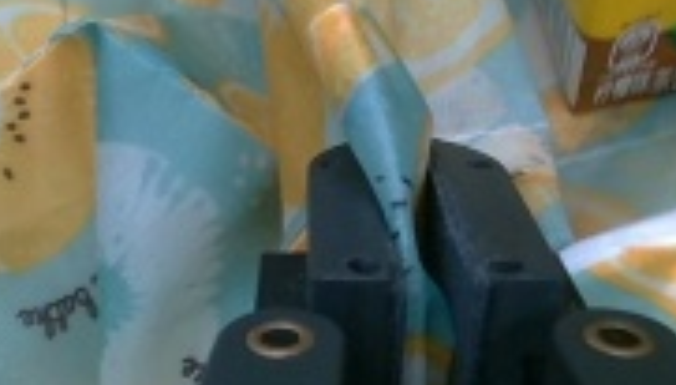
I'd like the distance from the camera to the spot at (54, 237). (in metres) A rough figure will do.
~0.11 metres

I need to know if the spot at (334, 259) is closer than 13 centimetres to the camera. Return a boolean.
true

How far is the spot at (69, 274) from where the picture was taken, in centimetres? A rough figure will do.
~12 centimetres

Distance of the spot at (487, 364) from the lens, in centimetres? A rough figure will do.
~8 centimetres

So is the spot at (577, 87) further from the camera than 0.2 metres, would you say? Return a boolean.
false

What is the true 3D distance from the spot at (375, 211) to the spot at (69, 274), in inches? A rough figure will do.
~2 inches

